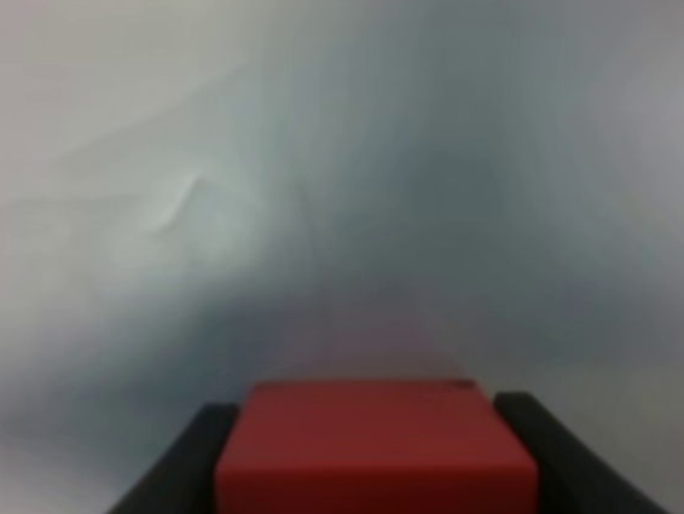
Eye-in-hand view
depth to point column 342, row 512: 9.8 centimeters.
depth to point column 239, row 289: 12.7 centimeters.
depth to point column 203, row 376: 13.0 centimeters.
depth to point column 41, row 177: 12.5 centimeters.
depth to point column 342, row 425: 11.1 centimeters.
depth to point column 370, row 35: 12.0 centimeters.
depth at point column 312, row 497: 9.8 centimeters.
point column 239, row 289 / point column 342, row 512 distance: 4.4 centimeters.
